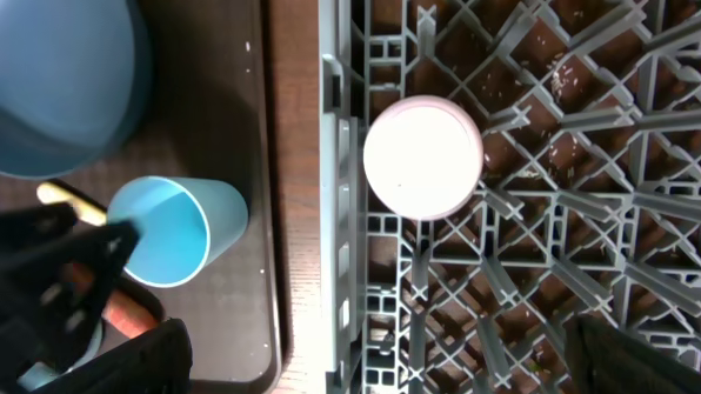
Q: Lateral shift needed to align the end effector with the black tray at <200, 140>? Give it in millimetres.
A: 149 millimetres to the left, approximately.
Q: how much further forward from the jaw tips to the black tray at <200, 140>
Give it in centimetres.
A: I'd say 25.2 centimetres.
